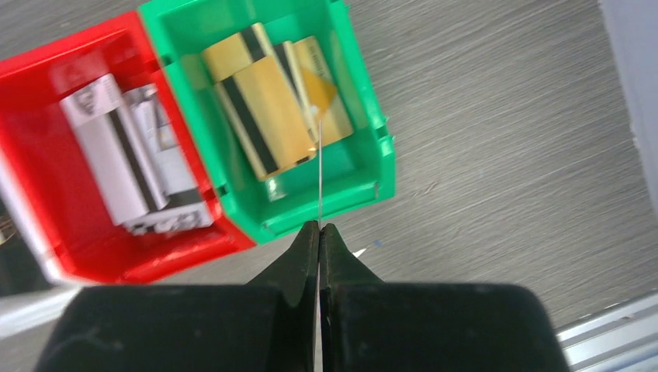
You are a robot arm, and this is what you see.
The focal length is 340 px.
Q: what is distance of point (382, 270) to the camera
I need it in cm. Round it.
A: Point (382, 270) has a depth from the camera of 32 cm.
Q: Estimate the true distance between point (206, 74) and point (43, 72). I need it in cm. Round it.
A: Point (43, 72) lies at a distance from point (206, 74) of about 10 cm.
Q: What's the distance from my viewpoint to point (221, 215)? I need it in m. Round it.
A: The estimated depth of point (221, 215) from the camera is 0.22 m.
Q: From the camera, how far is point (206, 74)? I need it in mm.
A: Point (206, 74) sits 266 mm from the camera.
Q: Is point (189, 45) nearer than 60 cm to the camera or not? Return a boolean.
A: True
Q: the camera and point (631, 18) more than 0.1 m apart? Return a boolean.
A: True
